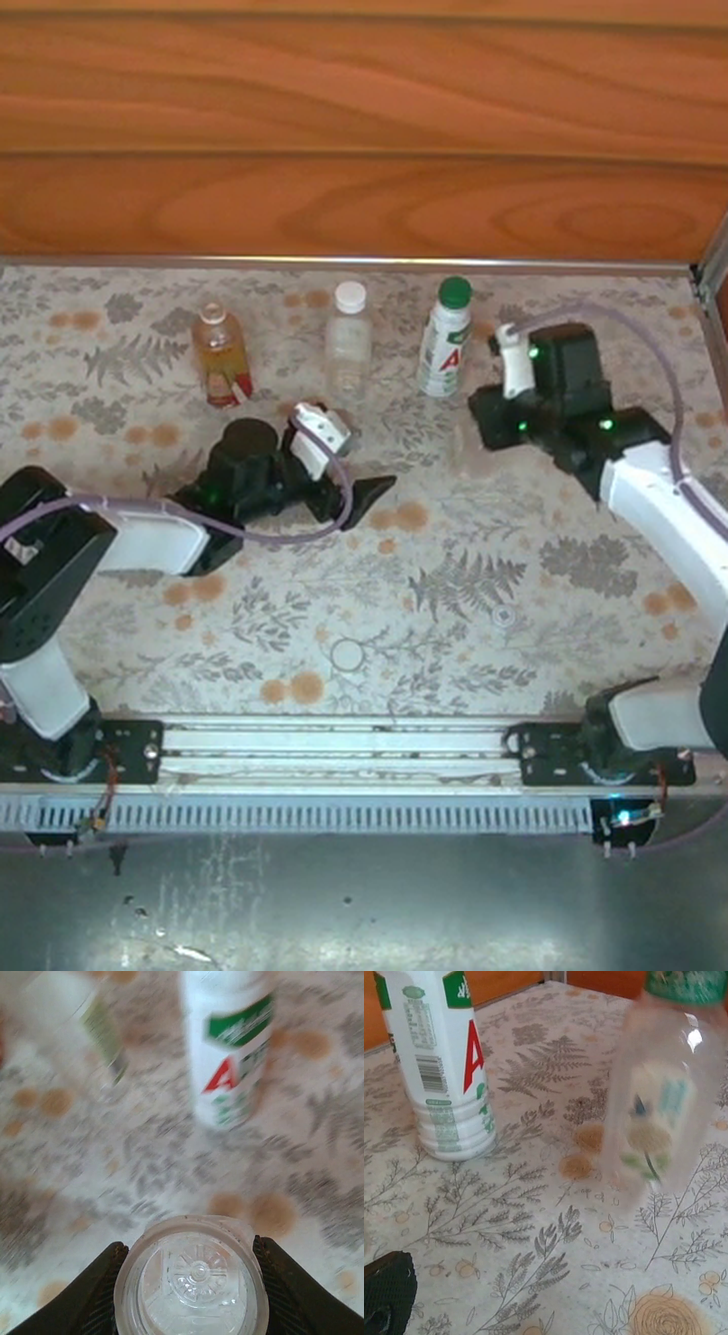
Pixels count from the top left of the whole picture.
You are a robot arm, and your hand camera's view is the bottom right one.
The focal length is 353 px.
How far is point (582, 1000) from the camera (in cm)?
59.8
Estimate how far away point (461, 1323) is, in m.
0.202
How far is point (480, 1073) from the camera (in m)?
0.267
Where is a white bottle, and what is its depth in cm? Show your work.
Pixel: (436, 1050)
Endpoints: (394, 1052), (478, 1031)
Apparent size = √((478 - 394)² + (1052 - 1031)²) = 87 px
True size ≈ 5.7 cm
Depth = focal length · true size / apparent size = 353 · 5.7 / 87 = 23.1 cm
